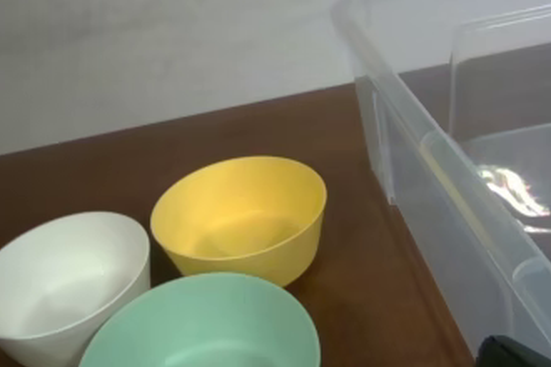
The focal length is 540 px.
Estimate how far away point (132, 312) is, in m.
0.297
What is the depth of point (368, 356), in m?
0.297
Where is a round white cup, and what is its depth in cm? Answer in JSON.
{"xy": [64, 276], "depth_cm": 39.3}
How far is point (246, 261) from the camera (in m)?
0.320
